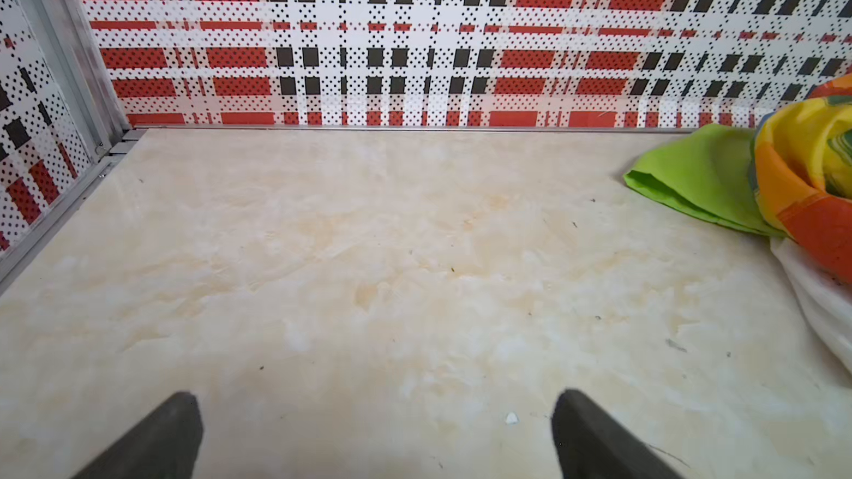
If this photo were cut into a left photo and a right photo, which one, right or left, would the rainbow patchwork cloth at pixel (x=806, y=173) mostly fit into?
Answer:
Right
Which side border of the image, right or left, has more space between it and the rainbow patchwork cloth at pixel (x=806, y=173)?
Answer:
Left
If the lime-green garment at pixel (x=693, y=173) were pushed to the left in the image, would it end up nearer the photo's centre?
Answer:
Yes
